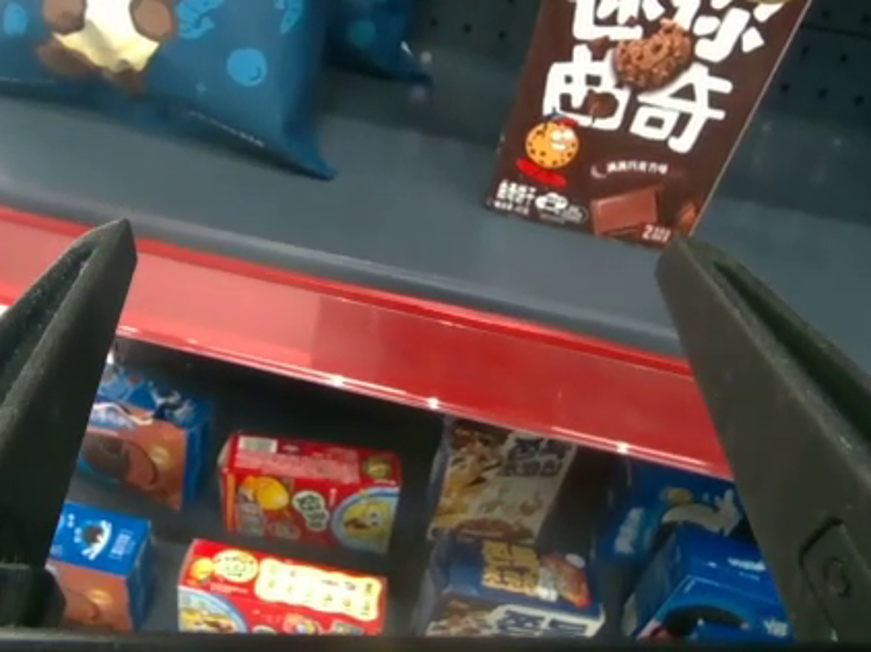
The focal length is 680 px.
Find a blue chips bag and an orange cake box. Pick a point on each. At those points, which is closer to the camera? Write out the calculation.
Blue chips bag: at (157, 21), depth ≈ 29.0 cm
Orange cake box: at (248, 591), depth ≈ 49.4 cm
Comparison: 29.0 < 49.4
Closer: blue chips bag
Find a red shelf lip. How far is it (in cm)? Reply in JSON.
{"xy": [450, 360], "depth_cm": 26.5}
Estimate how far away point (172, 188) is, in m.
0.300
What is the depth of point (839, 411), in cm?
8.7
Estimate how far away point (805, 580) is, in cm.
8.4
